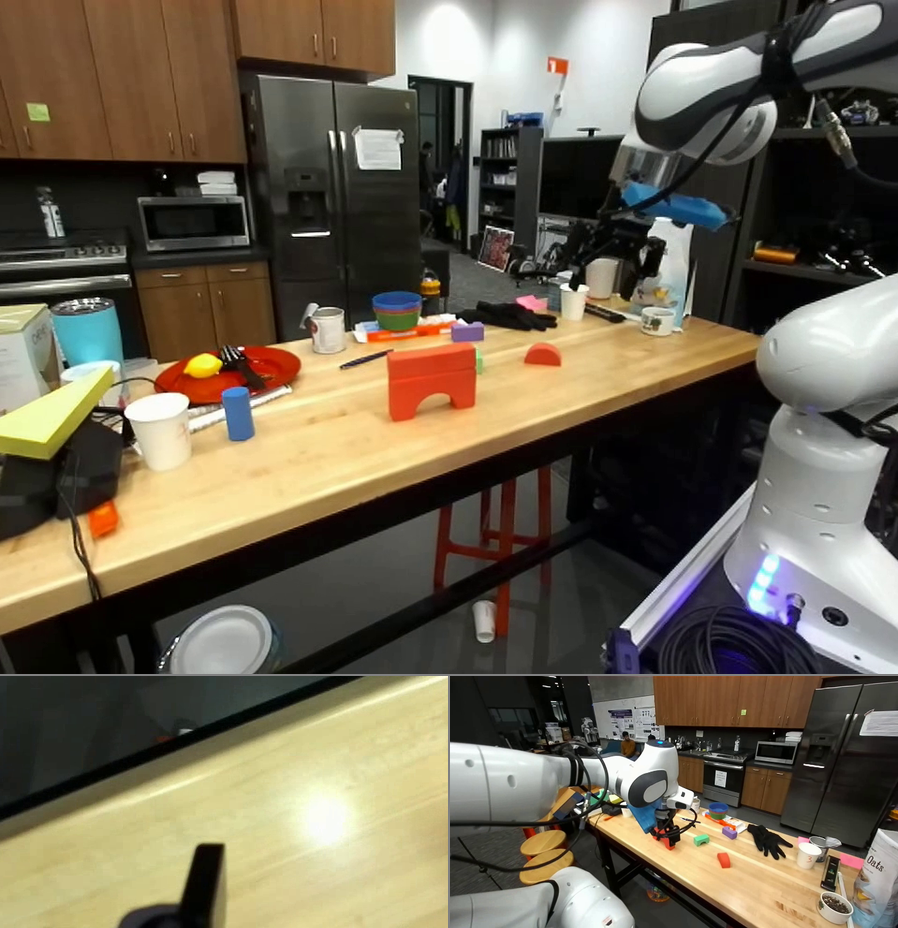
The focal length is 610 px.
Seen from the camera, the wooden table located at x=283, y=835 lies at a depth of forty-one centimetres.
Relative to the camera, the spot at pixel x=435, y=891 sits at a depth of forty-five centimetres.
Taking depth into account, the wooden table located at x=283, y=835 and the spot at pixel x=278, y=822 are one centimetre apart.
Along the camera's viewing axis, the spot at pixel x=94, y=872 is thirty-nine centimetres out.
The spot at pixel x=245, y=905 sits forty-three centimetres from the camera.
